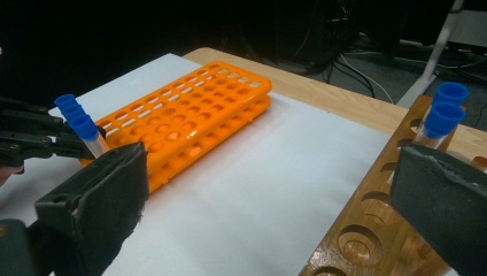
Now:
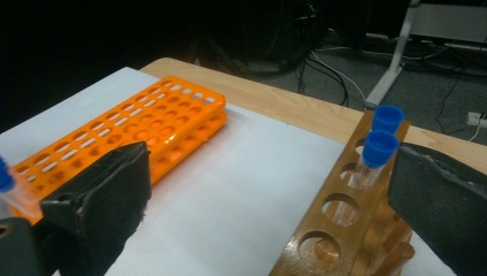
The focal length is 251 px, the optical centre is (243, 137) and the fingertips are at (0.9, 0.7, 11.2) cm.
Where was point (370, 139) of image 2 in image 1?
[436, 109]
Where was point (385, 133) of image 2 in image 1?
[450, 105]
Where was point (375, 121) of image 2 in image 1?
[438, 96]
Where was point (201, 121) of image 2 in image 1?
[249, 102]
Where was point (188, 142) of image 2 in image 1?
[235, 121]
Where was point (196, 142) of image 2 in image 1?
[242, 121]
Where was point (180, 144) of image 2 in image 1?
[227, 122]
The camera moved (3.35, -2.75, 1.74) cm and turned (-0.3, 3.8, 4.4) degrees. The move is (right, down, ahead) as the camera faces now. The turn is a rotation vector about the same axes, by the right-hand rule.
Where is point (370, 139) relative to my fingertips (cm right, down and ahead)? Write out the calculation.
In image 1: (436, 109)
Lens distortion: small
Corrected for the turn = (436, 109) rotated by (0.3, -3.8, -4.4) degrees = (408, 96)
Shift in y = 96 - 139 = -43 px
Pixels from centre = 96 - 137 = -41 px
Depth = (focal length * move down - pixels from centre * move ahead) / shift = (251 * (-2.75) - (-41) * 1.74) / (-43) = (-690.25 - (-71.34)) / (-43) = -618.91 / (-43) = 14.4 cm
Right of the camera = (x - centre x) * depth / focal length = (370 - 243) * 14.4 / 251 = 7.3 cm
Down from the camera = (y - centre y) * depth / focal length = (139 - 137) * 14.4 / 251 = 0.1 cm
Offset = (right, down, depth) - fingertips = (7.3, 0.1, 14.4) - (0.9, 0.7, 11.2) = (6.4, -0.6, 3.2) cm
Would closing now pinch that exact spot? no
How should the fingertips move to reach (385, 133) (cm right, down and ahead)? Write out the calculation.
In image 1: (450, 105)
Lens distortion: small
Corrected for the turn = (450, 105) rotated by (0.3, -3.8, -4.4) degrees = (421, 91)
Shift in y = 91 - 133 = -42 px
Pixels from centre = 91 - 137 = -46 px
Depth = (focal length * move down - pixels from centre * move ahead) / shift = (251 * (-2.75) - (-46) * 1.74) / (-42) = (-690.25 - (-80.04)) / (-42) = -610.21 / (-42) = 14.5 cm
Right of the camera = (x - centre x) * depth / focal length = (385 - 243) * 14.5 / 251 = 8.2 cm
Down from the camera = (y - centre y) * depth / focal length = (133 - 137) * 14.5 / 251 = -0.2 cm
Offset = (right, down, depth) - fingertips = (8.2, -0.2, 14.5) - (0.9, 0.7, 11.2) = (7.3, -0.9, 3.3) cm
Would closing now pinch that exact spot? no
